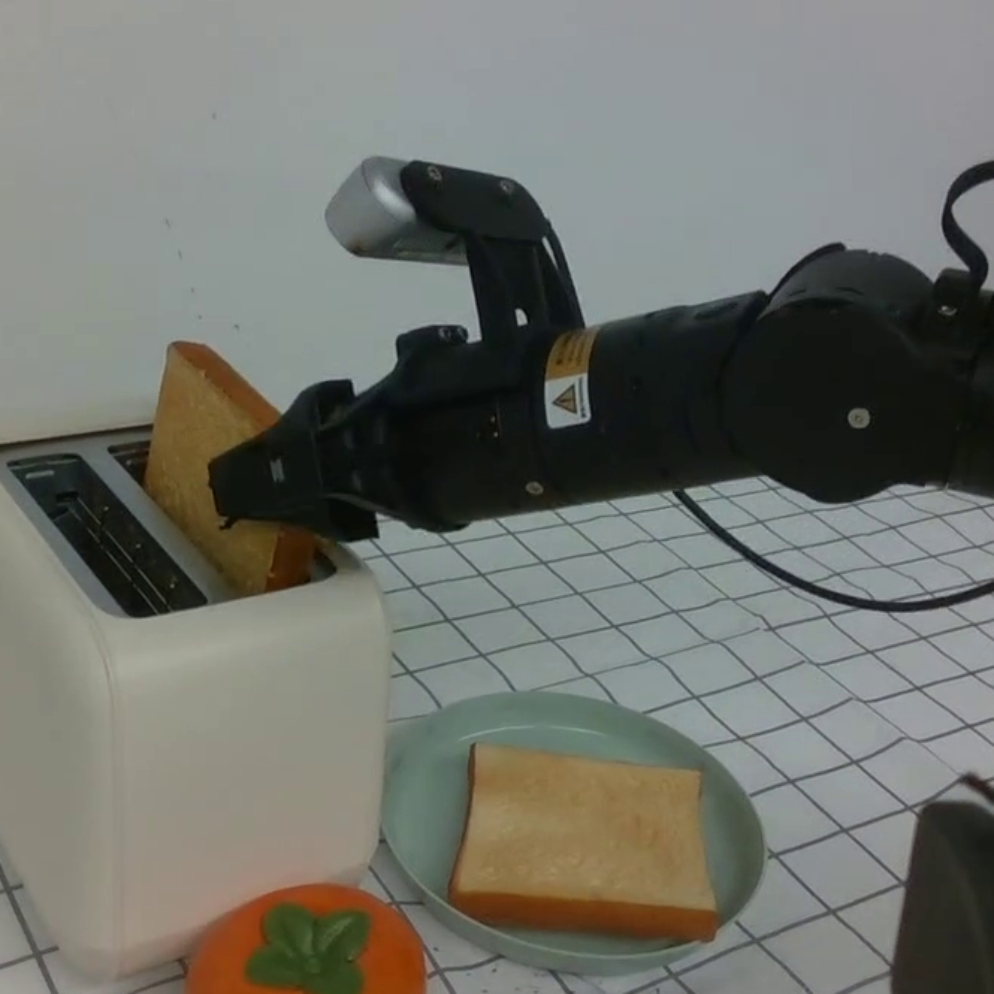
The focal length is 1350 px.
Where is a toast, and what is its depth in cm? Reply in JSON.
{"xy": [579, 857], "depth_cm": 58.4}
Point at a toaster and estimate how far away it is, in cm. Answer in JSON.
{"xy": [160, 707], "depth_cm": 46.5}
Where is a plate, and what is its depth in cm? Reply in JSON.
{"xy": [532, 719], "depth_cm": 71.0}
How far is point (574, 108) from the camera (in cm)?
84.9
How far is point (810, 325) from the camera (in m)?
0.354
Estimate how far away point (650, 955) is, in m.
0.575
